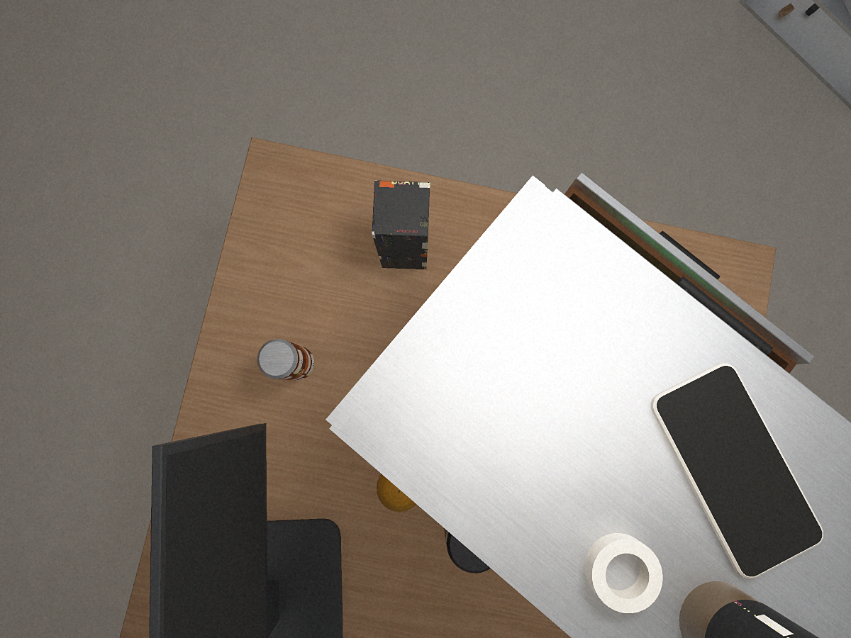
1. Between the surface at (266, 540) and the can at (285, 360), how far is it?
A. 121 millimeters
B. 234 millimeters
B
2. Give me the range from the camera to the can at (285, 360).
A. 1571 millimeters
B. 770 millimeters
B
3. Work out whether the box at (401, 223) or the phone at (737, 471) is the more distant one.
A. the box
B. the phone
A
